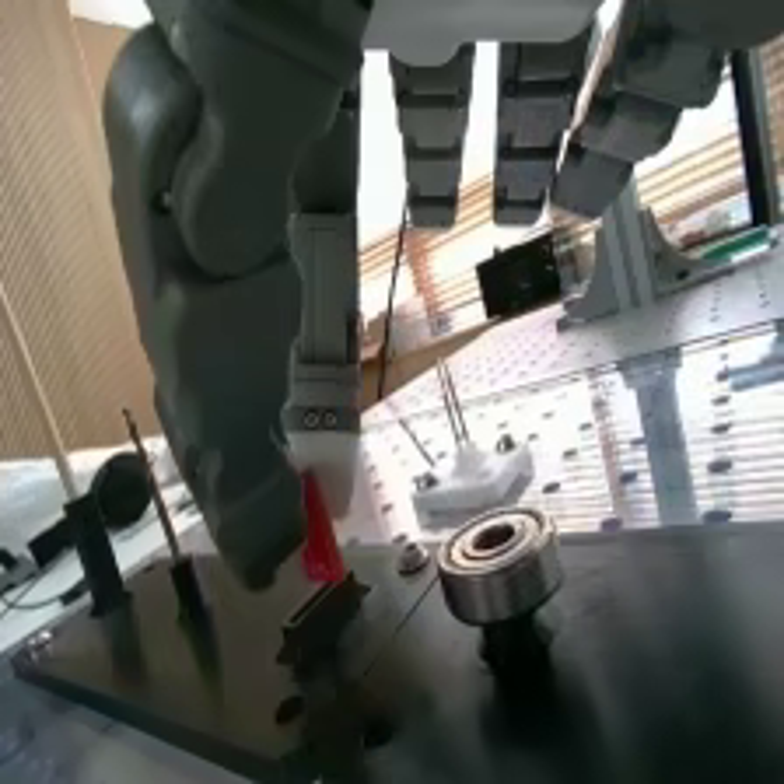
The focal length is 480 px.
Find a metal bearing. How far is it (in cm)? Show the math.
Location: (498, 565)
Endpoints: (443, 580), (558, 551)
Apparent span = √((558 - 443)² + (580 - 551)²) = 119 px
Actual span ≈ 2.2 cm
Depth = focal length · actual span / apparent span = 480 · 2.2 / 119 = 8.9 cm
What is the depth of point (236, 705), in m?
0.113
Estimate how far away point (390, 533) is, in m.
0.188
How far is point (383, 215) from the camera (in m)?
3.332
